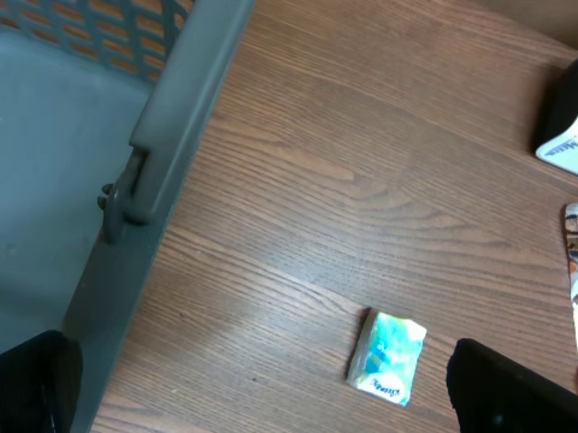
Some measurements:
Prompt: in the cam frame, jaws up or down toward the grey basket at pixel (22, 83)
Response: Should be up.

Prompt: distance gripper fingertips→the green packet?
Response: The gap is 29.4 centimeters.

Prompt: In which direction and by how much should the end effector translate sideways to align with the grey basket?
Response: Probably 23.2 centimeters left.

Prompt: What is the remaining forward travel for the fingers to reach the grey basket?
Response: Around 32.6 centimeters to go.

